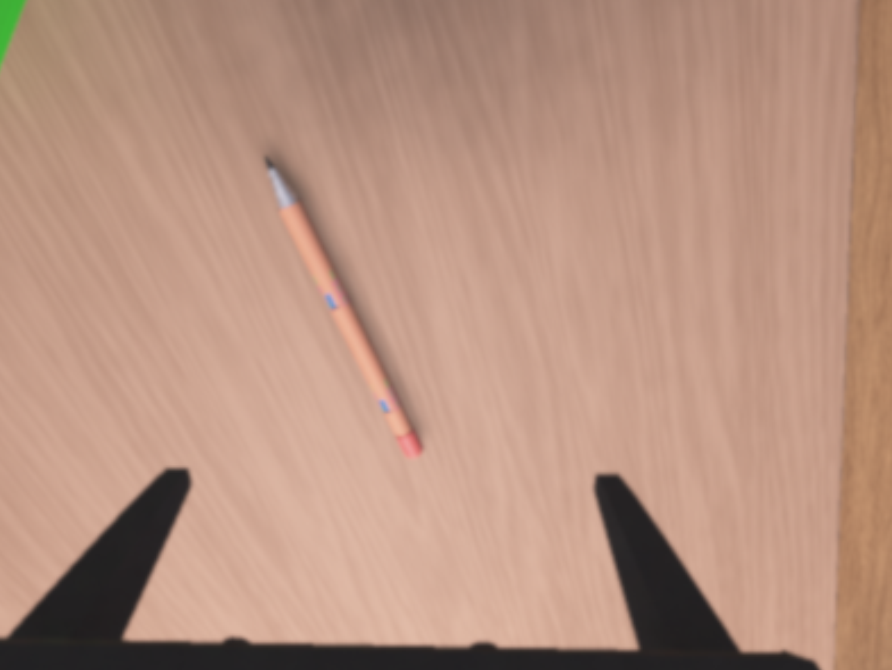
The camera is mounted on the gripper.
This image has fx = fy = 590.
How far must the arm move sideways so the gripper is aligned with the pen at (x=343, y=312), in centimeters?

Left: 2.5 cm

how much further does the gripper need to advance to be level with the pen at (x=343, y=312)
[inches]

3.9 in

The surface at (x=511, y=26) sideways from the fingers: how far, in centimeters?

Right: 3.4 cm

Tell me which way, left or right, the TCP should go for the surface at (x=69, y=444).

Left

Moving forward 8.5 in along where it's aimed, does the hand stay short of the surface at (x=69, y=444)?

No

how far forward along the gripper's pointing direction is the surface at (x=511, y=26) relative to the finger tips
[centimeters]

10.8 cm

